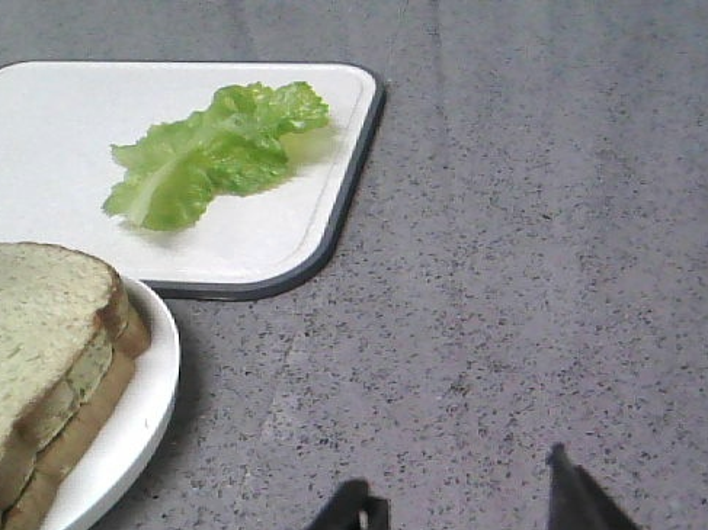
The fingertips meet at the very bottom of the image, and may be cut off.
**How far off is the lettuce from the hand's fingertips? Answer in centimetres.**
37.1 centimetres

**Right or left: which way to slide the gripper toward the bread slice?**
left

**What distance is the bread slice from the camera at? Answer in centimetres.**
30.6 centimetres

